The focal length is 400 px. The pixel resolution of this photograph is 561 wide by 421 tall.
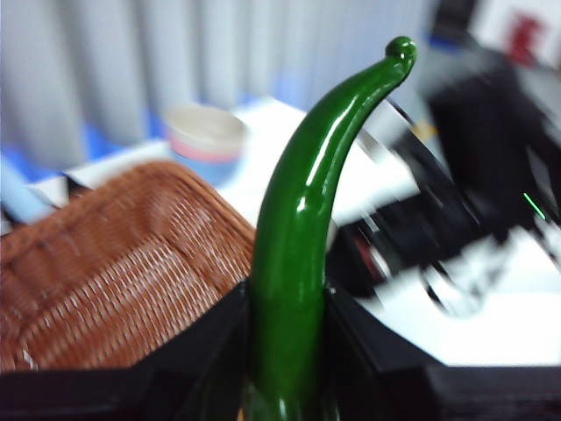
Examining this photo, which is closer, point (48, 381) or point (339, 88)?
point (48, 381)

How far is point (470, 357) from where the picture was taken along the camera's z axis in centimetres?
53.4

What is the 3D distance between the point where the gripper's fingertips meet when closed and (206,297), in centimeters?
28.2

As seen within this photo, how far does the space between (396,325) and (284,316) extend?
49.4cm

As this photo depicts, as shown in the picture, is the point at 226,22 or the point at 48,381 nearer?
the point at 48,381

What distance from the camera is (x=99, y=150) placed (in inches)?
31.00

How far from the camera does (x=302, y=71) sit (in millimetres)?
1077

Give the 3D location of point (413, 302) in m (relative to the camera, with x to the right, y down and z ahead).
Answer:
(0.188, 0.136, 0.597)

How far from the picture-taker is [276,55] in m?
0.997

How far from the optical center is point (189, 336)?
9.1 centimetres

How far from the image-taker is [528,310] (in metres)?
0.622

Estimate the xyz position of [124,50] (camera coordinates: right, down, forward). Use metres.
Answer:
(-0.292, -0.289, 0.718)

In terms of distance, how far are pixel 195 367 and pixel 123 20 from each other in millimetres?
753

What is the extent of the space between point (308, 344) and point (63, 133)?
0.742 metres

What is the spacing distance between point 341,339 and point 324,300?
17 millimetres

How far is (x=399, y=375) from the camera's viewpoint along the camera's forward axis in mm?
65

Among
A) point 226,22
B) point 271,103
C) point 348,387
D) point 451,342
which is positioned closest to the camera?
point 348,387

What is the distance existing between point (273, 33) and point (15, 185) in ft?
2.406

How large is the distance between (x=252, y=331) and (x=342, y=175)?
2.407 feet

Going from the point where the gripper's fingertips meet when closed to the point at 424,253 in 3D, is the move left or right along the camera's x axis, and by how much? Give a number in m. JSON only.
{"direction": "right", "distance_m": 0.095}

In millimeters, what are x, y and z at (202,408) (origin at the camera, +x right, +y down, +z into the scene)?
(-16, 38, 77)

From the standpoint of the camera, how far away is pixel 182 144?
2.191 ft

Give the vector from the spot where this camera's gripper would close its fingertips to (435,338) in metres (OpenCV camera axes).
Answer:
(0.203, 0.149, 0.417)

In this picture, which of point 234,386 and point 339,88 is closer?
point 234,386

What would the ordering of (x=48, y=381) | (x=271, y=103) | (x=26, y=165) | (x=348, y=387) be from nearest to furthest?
(x=48, y=381)
(x=348, y=387)
(x=26, y=165)
(x=271, y=103)

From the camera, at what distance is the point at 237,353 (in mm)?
102

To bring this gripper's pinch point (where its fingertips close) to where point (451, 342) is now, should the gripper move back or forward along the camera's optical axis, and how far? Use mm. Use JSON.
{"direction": "forward", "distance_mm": 416}
